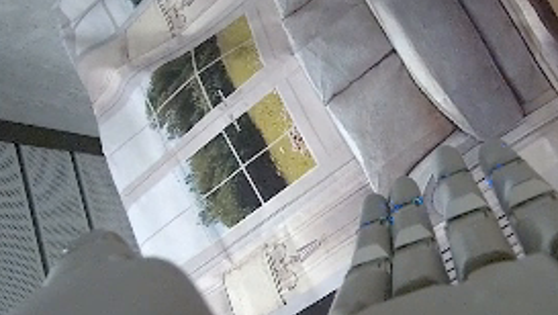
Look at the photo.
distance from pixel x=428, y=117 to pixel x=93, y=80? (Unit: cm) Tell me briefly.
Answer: Roughly 75.3 cm.
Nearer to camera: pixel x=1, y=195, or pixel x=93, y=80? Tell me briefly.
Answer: pixel x=93, y=80
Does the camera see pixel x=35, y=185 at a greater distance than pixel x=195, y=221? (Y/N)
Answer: Y.
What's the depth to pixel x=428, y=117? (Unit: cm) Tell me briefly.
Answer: Looks like 70.3 cm.
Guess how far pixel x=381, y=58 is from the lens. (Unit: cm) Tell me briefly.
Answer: Roughly 73.3 cm.
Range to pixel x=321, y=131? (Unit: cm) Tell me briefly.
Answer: Approximately 78.0 cm.
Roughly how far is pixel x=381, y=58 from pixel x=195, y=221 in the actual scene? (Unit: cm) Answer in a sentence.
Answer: My estimate is 44.5 cm.
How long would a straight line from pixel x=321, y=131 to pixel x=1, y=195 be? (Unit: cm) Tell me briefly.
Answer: Estimated: 123.6 cm.
